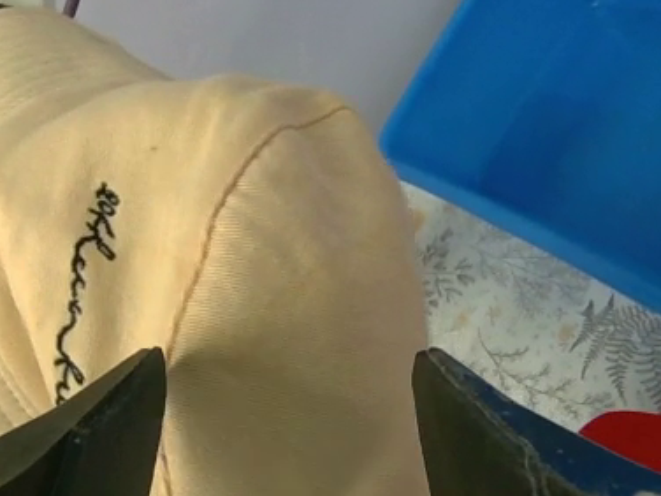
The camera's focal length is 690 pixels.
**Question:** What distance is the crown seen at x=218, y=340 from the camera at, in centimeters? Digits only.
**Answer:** 13.9

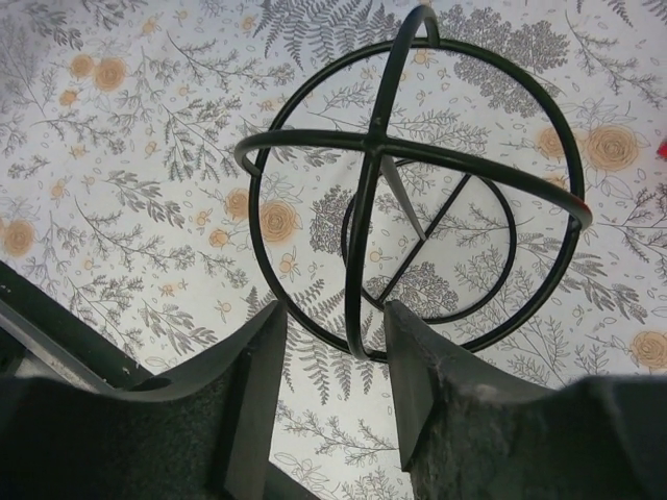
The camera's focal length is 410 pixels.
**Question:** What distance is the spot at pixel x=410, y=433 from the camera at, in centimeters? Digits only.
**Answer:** 8.7

